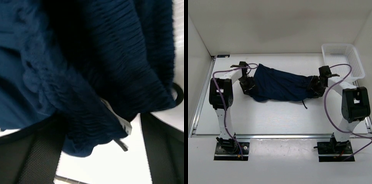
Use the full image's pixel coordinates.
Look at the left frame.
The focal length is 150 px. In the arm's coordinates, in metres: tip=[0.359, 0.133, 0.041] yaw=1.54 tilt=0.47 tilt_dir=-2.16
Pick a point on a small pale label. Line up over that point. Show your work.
Small pale label: pixel (125, 125)
Spot straight below the gripper: (104, 110)
Offset right in the picture ≈ 0.026 m
Offset up in the picture ≈ 0.001 m
Picture right, in the arm's axes = (cos(yaw), sin(yaw)) = (cos(1.54), sin(1.54)) = (0.031, 1.000)
Picture up, in the arm's axes = (-sin(yaw), cos(yaw)) = (-1.000, 0.031)
Move = offset right × picture right + offset up × picture up = 0.026 × (0.031, 1.000) + 0.001 × (-1.000, 0.031) = (0.000, 0.026) m
New position = tip + move = (0.359, 0.133) + (0.000, 0.026) = (0.359, 0.159) m
Length of the move = √(0.000² + 0.026²) = 0.026 m
Already lined up (within 0.02 m)? 0.026 ≥ 0.02, so no
